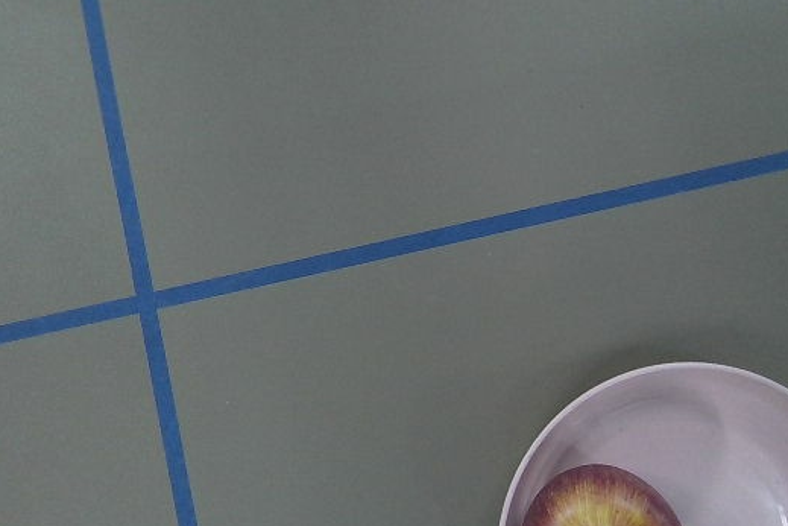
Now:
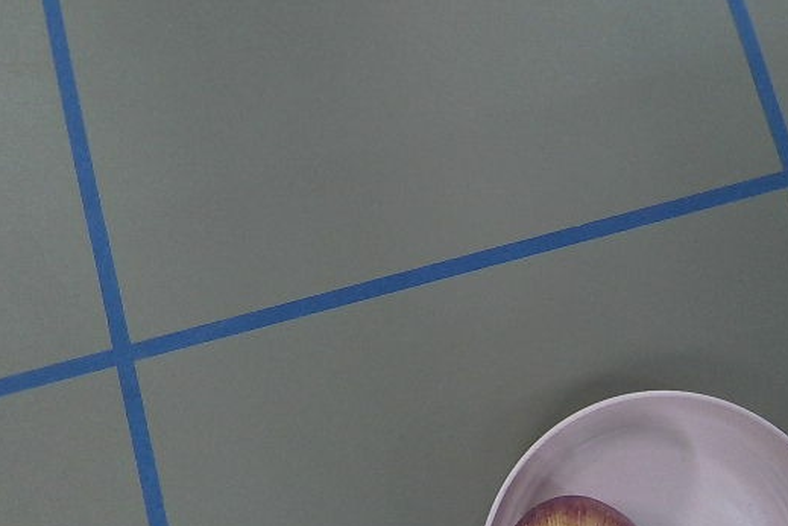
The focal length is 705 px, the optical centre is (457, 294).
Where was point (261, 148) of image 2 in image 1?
[292, 95]
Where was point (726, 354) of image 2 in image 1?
[762, 328]
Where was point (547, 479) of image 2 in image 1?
[572, 447]
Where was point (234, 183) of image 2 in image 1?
[263, 131]
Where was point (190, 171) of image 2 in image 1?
[218, 116]
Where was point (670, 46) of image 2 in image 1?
[721, 4]
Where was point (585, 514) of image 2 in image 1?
[613, 484]
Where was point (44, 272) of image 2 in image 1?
[67, 216]
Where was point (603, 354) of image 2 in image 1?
[635, 323]
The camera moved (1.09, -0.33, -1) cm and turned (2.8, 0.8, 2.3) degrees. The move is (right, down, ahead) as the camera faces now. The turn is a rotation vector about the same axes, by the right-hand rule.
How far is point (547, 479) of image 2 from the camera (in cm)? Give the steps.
In image 1: (572, 447)
Lens distortion: small
Corrected for the turn = (572, 447) rotated by (-2.8, -0.8, -2.3) degrees = (570, 478)
Parallax in x = 570 - 547 = 23 px
Pixels from centre = 570 - 457 = 113 px
Depth = (focal length × move right - pixels from centre × move ahead) / parallax = (705 × 1.09 - 113 × (-1)) / 23 = (768.45 - (-113)) / 23 = 881.45 / 23 = 38.3 cm
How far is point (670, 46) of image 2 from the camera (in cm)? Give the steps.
In image 1: (721, 4)
Lens distortion: small
Corrected for the turn = (721, 4) rotated by (-2.8, -0.8, -2.3) degrees = (694, 35)
Parallax in x = 694 - 670 = 24 px
Pixels from centre = 694 - 457 = 237 px
Depth = (focal length × move right - pixels from centre × move ahead) / parallax = (705 × 1.09 - 237 × (-1)) / 24 = (768.45 - (-237)) / 24 = 1005.45 / 24 = 41.9 cm
